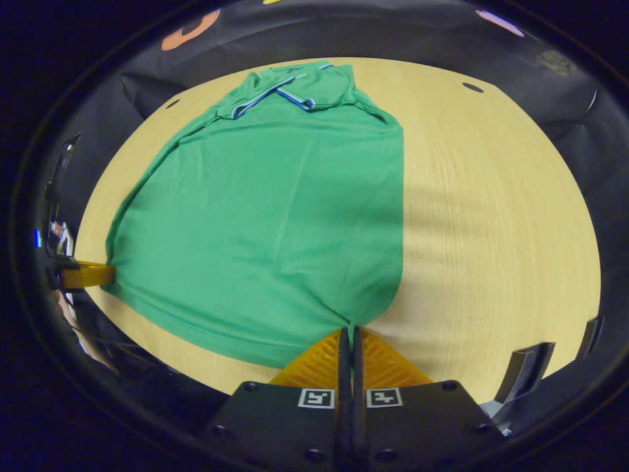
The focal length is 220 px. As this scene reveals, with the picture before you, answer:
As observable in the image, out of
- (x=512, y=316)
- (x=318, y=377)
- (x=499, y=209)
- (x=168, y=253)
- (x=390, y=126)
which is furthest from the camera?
(x=390, y=126)

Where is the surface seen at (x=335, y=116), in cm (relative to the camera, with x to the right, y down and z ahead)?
(2.0, -16.9, 22.2)

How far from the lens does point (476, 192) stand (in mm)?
157

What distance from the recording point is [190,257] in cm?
17.6

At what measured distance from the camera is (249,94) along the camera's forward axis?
26.6 centimetres

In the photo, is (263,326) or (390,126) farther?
(390,126)

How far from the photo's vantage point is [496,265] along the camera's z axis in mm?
129

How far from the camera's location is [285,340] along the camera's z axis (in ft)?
0.46

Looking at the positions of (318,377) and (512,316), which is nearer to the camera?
(318,377)

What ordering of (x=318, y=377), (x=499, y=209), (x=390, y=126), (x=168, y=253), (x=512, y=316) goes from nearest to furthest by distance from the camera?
(x=318, y=377)
(x=512, y=316)
(x=499, y=209)
(x=168, y=253)
(x=390, y=126)

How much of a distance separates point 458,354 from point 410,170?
0.19 meters

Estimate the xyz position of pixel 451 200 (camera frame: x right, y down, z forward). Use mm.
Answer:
(122, -38, 159)

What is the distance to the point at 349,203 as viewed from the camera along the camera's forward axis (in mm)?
172

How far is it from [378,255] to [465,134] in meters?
0.22

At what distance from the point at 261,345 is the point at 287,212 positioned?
126 millimetres

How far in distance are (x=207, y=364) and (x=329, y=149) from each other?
27.0 cm

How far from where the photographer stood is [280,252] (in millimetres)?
165

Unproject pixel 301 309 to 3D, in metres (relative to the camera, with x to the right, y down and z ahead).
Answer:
(-0.011, 0.060, 0.146)

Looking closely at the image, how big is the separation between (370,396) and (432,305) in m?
0.10

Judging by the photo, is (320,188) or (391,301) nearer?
(391,301)

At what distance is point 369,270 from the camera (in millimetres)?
149

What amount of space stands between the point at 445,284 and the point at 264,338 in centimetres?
14.8

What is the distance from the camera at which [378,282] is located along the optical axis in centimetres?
14.5
